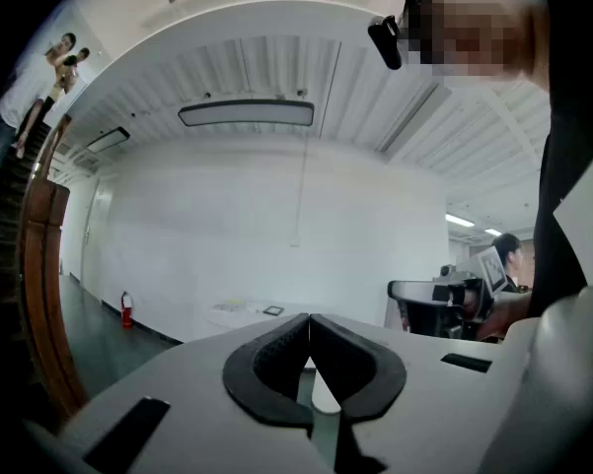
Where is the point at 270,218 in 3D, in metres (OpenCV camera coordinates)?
(-0.244, -0.179, 1.408)

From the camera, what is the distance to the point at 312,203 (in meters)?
1.44

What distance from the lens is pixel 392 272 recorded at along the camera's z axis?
134.4cm

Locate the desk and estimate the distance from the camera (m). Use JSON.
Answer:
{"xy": [249, 311], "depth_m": 0.949}

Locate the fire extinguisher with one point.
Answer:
[126, 309]

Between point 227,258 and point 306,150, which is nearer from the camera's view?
point 227,258

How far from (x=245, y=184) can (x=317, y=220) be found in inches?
32.17

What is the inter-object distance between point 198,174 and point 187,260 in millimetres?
950

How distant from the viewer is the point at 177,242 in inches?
53.32

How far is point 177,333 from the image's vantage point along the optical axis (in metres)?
1.20

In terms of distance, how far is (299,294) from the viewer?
1.30 metres

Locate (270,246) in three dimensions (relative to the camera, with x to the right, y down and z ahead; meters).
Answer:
(-0.237, 0.091, 1.366)

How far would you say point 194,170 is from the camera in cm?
148.2

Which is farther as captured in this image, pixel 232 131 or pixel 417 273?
pixel 232 131

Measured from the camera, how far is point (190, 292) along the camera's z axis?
128.2 centimetres

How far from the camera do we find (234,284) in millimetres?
1308

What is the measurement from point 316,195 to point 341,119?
857 millimetres

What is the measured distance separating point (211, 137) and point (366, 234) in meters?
2.16

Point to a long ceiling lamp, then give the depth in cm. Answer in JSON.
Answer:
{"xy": [247, 113], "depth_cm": 96.2}

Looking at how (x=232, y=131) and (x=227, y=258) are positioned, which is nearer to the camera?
(x=227, y=258)

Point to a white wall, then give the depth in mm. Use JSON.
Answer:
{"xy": [282, 236], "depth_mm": 1383}
